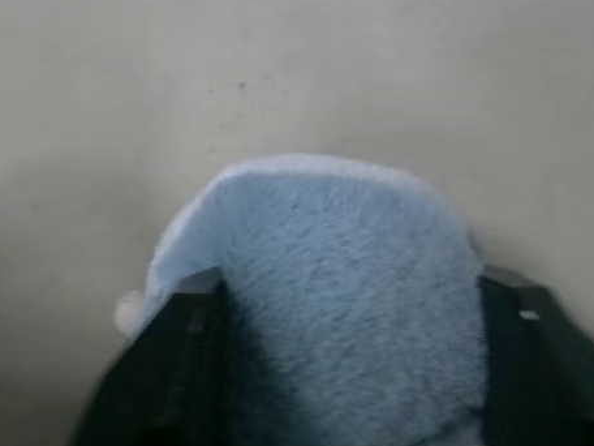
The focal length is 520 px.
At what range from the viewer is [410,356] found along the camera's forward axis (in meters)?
0.08

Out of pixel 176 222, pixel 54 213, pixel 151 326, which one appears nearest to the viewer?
pixel 151 326

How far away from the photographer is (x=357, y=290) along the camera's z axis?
81 mm

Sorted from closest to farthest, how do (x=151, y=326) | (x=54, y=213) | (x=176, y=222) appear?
(x=151, y=326) → (x=176, y=222) → (x=54, y=213)

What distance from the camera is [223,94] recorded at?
155mm

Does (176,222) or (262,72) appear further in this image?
(262,72)

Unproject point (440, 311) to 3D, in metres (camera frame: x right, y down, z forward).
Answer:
(0.023, 0.014, 0.082)

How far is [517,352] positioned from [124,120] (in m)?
0.13

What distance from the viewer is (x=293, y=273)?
0.08 metres

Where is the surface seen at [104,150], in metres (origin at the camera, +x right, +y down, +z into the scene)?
(-0.056, -0.021, 0.149)

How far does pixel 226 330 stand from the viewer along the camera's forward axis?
0.08 metres

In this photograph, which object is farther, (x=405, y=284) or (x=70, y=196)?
(x=70, y=196)

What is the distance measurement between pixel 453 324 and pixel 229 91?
0.10m

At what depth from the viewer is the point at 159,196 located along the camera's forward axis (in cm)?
14.0

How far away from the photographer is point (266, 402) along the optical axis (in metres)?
0.08

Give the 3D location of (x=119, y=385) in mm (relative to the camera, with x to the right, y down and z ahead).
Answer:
(-23, 21, 67)

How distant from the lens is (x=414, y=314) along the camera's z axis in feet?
0.27

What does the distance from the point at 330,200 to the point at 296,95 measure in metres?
0.07

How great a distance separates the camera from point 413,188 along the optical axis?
0.09 meters

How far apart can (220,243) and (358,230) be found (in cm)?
2.4

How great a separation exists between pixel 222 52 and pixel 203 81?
12 millimetres

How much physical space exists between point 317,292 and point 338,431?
0.02 metres

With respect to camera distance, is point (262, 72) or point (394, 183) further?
point (262, 72)
